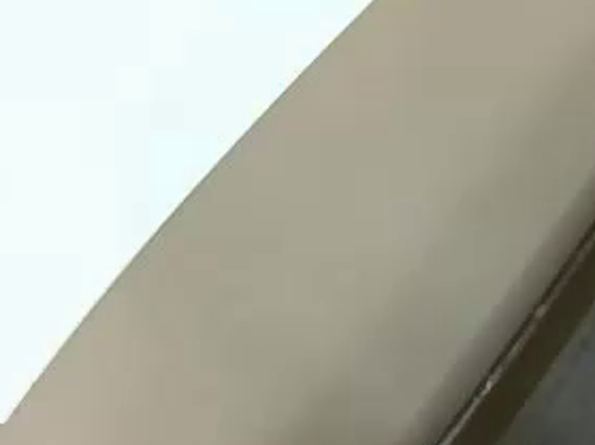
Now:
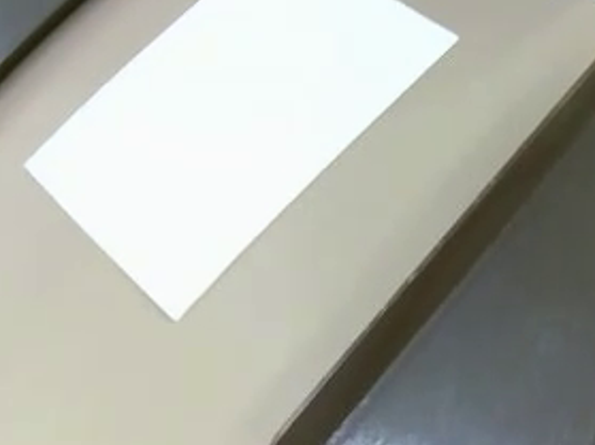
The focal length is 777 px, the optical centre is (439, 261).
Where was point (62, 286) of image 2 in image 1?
out of view
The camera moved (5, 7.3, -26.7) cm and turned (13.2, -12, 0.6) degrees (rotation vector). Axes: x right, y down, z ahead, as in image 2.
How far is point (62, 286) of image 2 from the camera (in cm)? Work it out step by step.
In image 1: out of view, so can't triangulate
Estimated depth ~ 46.7 cm
